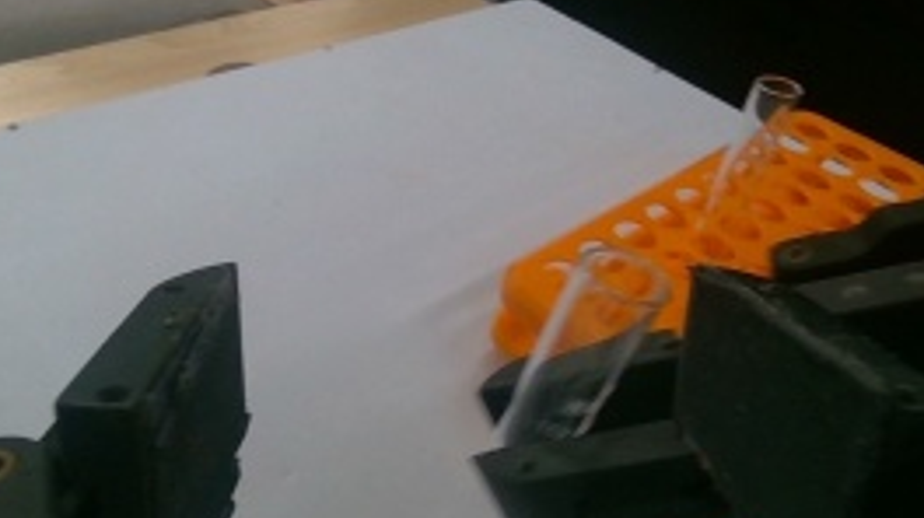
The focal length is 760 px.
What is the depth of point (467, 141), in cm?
42.7
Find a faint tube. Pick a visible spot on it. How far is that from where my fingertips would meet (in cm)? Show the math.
Where the fingertips would meet: at (452, 321), depth ≈ 11.2 cm
Faint tube: at (547, 386), depth ≈ 14.5 cm
Forward = object depth - fingertip depth = 14.5 - 11.2 = 3.3 cm
Right of the fingertips ≈ 2.1 cm
Down from the fingertips ≈ 1.3 cm
Straight-line distance = √(forward² + right² + down²) = √(3.3² + 2.1² + 1.3²) = 4.1 cm
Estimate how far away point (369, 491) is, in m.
0.259
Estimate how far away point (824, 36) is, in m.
0.943
